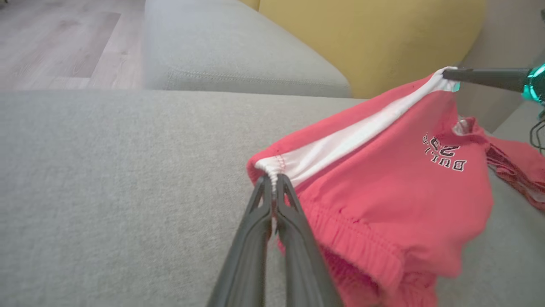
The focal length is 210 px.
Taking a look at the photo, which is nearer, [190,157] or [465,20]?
[190,157]

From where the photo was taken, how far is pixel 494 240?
0.662 feet

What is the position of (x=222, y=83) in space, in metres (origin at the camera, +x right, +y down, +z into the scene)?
(-0.105, -0.139, 0.452)

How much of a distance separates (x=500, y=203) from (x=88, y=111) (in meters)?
0.498

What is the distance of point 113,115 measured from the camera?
0.209 meters

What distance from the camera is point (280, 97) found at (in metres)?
0.331

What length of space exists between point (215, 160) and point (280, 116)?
0.121 meters

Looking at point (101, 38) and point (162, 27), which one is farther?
point (101, 38)

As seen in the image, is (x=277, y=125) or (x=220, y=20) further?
(x=220, y=20)

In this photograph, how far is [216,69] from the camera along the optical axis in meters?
0.448

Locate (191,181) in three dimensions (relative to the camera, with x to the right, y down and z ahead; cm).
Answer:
(-6.3, 2.7, 16.6)

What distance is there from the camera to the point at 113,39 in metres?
1.235

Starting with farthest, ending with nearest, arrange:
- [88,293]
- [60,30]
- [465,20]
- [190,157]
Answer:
[60,30] → [465,20] → [190,157] → [88,293]

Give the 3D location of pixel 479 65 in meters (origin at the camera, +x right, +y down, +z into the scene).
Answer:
(0.657, -0.261, 0.620)

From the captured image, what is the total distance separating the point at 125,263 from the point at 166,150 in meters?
0.095

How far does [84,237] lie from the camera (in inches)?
4.74

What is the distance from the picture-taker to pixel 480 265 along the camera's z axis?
17.5 centimetres

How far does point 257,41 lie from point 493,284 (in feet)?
2.076

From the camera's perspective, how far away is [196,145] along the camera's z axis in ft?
0.654

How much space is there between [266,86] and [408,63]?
420 mm

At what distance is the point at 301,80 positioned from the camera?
1.799 feet

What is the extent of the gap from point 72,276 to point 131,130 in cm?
12.8

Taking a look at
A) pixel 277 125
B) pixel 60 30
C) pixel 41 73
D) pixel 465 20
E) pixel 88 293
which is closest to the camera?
pixel 88 293
